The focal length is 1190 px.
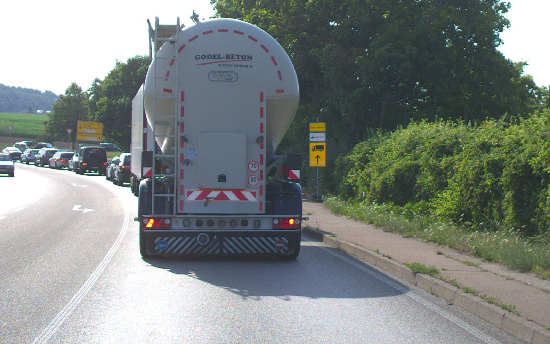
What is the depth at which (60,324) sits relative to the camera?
36.0 feet

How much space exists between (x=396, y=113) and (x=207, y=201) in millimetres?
26653

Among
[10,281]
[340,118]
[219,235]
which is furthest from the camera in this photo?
[340,118]

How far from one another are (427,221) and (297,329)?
13699 millimetres

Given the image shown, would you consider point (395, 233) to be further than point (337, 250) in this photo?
Yes

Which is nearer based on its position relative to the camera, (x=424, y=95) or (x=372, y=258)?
(x=372, y=258)

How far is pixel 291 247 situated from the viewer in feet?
59.3

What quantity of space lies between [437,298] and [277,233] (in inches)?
188

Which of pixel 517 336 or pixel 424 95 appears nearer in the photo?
pixel 517 336

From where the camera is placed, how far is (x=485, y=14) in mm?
45951

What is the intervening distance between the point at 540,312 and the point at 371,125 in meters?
33.6

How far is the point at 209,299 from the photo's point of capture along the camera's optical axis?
13.2m

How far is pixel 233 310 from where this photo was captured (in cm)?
1229

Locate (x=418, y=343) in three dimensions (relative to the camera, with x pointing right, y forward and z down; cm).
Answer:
(124, 1031, 148)

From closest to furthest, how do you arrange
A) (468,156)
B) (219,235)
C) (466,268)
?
(466,268) < (219,235) < (468,156)

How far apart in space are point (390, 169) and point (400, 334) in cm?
2109

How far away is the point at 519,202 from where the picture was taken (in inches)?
816

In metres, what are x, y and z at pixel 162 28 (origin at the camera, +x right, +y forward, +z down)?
(-1.76, 18.61, -2.22)

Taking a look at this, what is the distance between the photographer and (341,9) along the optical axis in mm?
49585

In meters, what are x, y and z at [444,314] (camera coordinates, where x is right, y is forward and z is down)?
(1.74, 12.19, 1.45)

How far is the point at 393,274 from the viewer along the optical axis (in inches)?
663

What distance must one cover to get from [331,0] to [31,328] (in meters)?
37.8

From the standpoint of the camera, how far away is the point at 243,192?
708 inches
